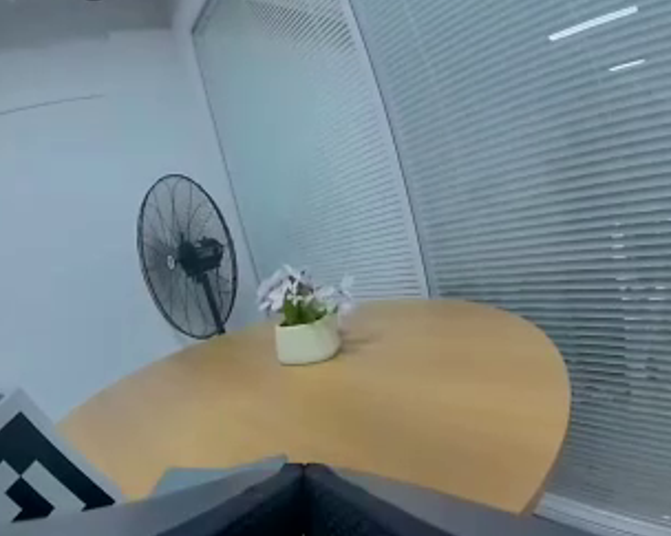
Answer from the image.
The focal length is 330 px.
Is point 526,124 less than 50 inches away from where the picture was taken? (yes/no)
Yes.
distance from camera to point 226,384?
Approximately 23.4 inches.
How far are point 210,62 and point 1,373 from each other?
Approximately 78.3 inches.
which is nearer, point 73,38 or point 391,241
Point 391,241.
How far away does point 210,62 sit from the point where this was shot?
Approximately 64.2 inches.
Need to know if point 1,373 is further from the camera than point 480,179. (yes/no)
Yes.
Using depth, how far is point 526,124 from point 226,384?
Approximately 33.5 inches.
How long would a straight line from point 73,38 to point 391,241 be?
Approximately 88.2 inches.
